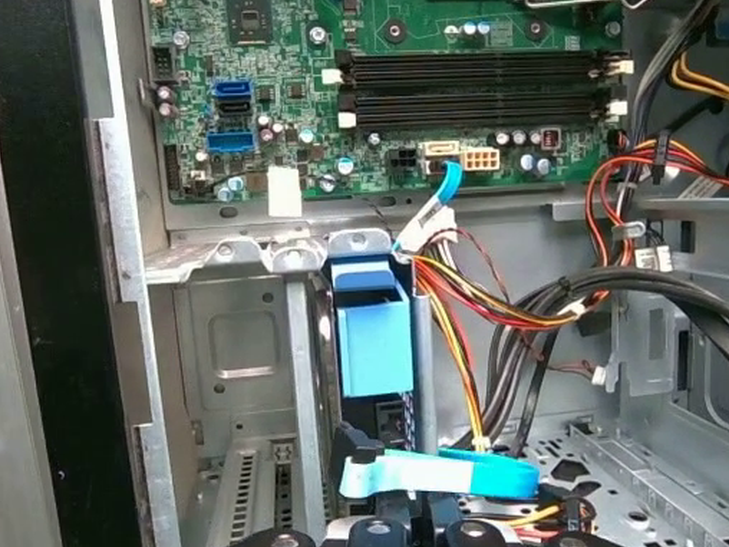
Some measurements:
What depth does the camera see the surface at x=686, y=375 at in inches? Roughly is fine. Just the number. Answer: 13
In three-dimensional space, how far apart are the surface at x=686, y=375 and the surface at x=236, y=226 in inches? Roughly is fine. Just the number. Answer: 11
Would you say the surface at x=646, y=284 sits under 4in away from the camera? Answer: no
